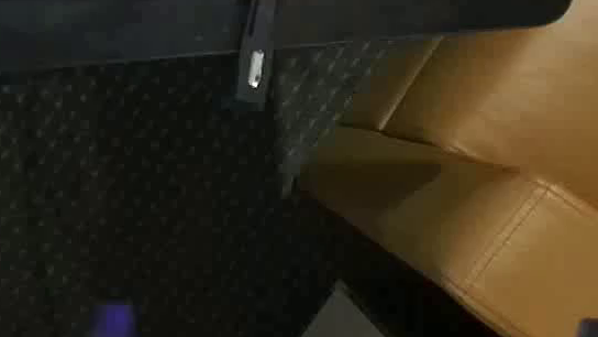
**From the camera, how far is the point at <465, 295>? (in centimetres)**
approximately 58.1 centimetres

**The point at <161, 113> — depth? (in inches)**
approximately 48.6 inches

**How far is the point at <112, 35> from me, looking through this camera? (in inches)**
approximately 18.5 inches

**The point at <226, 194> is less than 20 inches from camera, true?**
no

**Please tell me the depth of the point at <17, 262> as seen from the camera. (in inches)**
approximately 48.3 inches

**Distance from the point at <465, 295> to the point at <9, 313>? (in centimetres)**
approximately 89.1 centimetres

